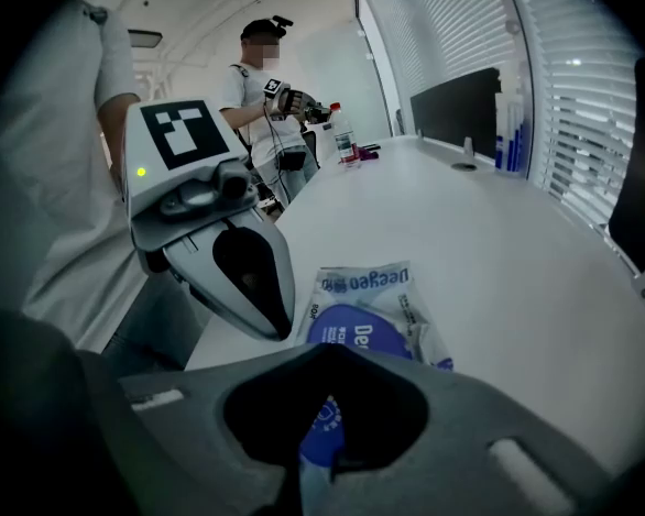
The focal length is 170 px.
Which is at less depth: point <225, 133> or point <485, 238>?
Point <225, 133>.
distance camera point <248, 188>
121 mm.
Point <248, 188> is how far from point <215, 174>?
27 mm.
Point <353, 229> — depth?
262 mm.
